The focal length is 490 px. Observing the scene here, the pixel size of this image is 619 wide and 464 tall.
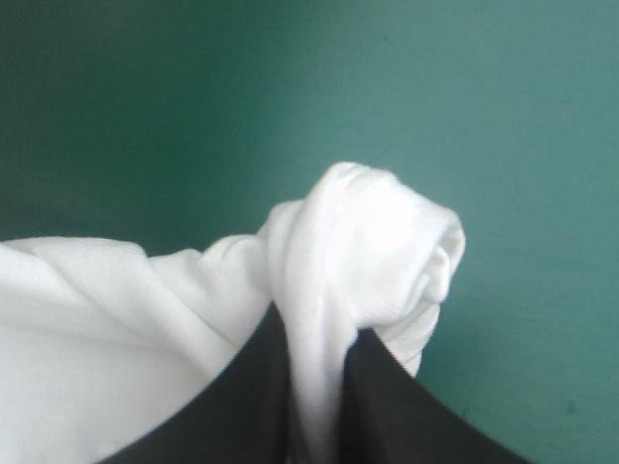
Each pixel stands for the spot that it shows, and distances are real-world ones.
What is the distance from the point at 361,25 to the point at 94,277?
0.133 metres

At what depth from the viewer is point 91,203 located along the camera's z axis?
7.64 inches

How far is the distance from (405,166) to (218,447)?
0.140m

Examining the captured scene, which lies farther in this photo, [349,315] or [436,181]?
[436,181]

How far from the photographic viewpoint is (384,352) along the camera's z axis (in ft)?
0.308

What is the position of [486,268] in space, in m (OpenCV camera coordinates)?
(0.064, 0.013, 0.180)

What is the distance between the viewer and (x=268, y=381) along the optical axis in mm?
83

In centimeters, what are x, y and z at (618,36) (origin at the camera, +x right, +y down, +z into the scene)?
(11.5, -7.3, 18.0)

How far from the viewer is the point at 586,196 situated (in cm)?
17.9

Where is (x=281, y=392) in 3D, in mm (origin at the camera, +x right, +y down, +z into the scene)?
(-5, 26, 82)

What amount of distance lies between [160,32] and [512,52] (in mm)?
138

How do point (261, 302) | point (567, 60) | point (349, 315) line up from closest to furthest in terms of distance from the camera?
point (349, 315) → point (261, 302) → point (567, 60)

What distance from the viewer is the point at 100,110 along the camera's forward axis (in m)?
0.196

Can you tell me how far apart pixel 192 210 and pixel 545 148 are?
134mm

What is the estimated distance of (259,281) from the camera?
14.3 cm

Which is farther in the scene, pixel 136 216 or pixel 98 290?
pixel 136 216

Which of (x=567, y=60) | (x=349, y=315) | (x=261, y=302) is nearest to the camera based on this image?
(x=349, y=315)

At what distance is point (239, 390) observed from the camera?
0.264 feet

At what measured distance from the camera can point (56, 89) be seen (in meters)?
0.198

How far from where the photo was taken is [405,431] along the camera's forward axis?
69mm

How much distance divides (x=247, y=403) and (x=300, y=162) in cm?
12.3

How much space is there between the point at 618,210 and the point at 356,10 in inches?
4.81

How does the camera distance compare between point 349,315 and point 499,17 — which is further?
point 499,17
